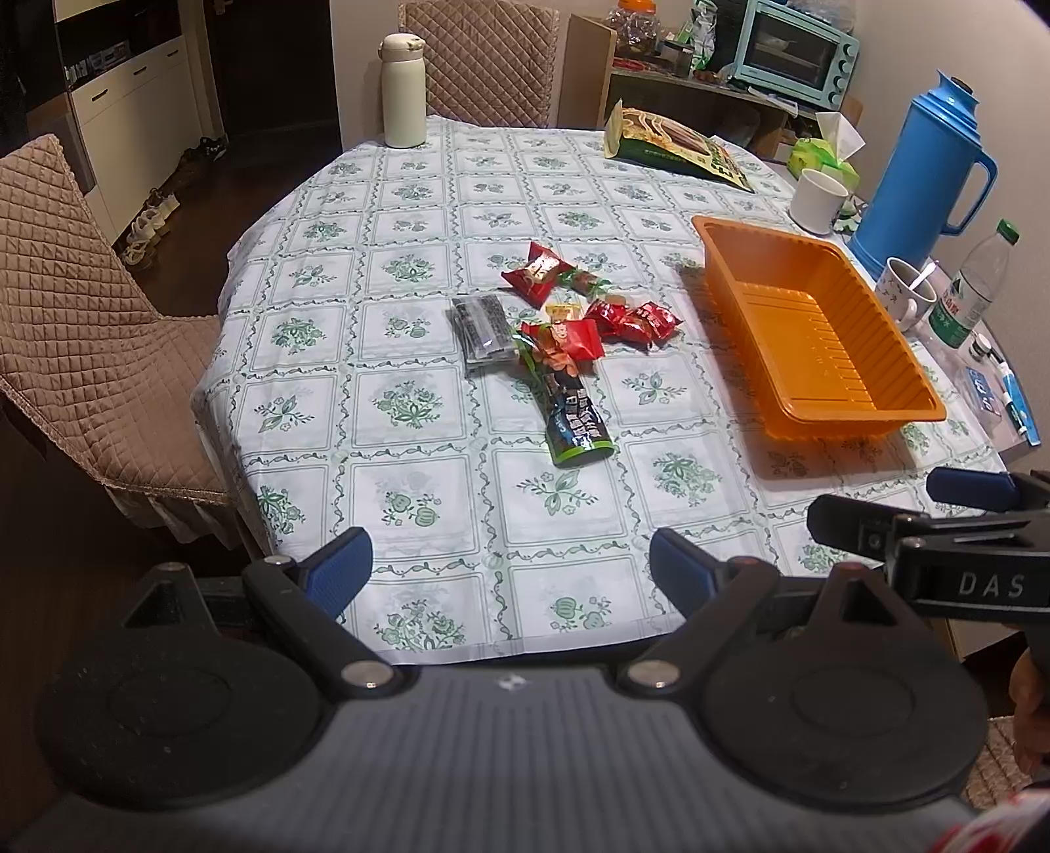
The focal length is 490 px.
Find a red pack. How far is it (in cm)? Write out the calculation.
Pixel: (537, 277)
Endpoints: (519, 292), (554, 253)
Size in the image = √((554 − 519)² + (292 − 253)²) = 52 px
True size ≈ 5.0 cm
Distance = focal length × true size / size in the image = 490 × 5.0 / 52 = 47.1 cm
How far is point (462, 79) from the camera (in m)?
1.100
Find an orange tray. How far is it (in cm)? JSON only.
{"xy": [833, 368], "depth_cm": 43.1}
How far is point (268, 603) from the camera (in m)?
0.076
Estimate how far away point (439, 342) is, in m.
0.412
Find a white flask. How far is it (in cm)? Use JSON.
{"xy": [402, 75], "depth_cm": 57.3}
